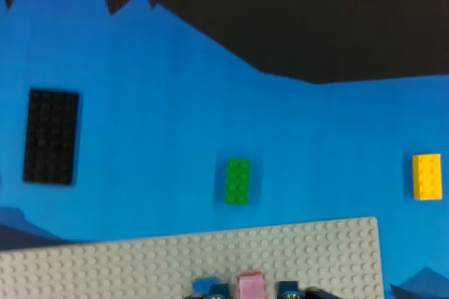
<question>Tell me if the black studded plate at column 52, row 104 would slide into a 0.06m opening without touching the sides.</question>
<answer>yep</answer>
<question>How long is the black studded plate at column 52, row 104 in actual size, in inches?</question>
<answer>Looks like 2.5in.</answer>
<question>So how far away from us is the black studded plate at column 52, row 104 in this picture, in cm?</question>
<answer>I'd estimate 29.6cm.</answer>
